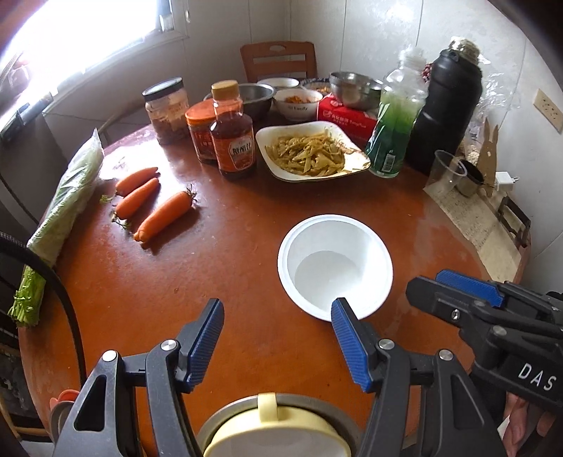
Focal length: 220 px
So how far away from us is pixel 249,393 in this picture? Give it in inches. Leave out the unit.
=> 7.0
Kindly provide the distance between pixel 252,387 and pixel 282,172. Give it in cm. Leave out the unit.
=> 26.7
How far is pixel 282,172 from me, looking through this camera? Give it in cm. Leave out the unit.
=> 28.8
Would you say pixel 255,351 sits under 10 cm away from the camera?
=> no
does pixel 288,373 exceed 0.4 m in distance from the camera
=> no
